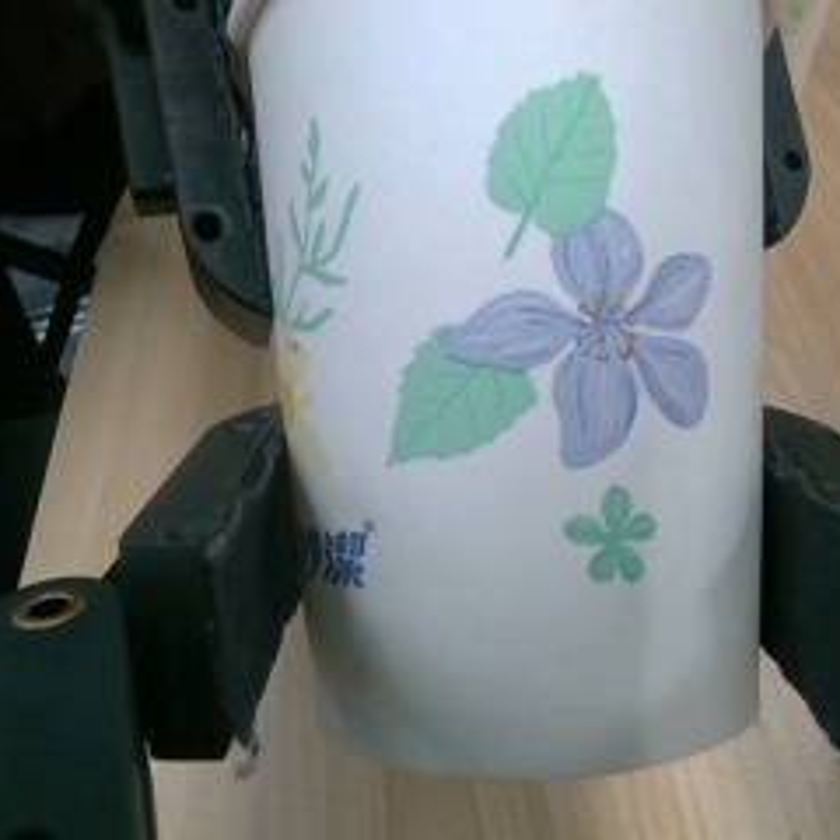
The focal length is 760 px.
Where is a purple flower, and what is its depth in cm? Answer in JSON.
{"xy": [519, 330], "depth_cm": 6.9}
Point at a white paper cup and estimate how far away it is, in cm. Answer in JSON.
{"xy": [509, 145], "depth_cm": 6.7}
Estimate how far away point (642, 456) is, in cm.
7.2
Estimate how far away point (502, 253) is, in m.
0.069
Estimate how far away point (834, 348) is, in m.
0.243
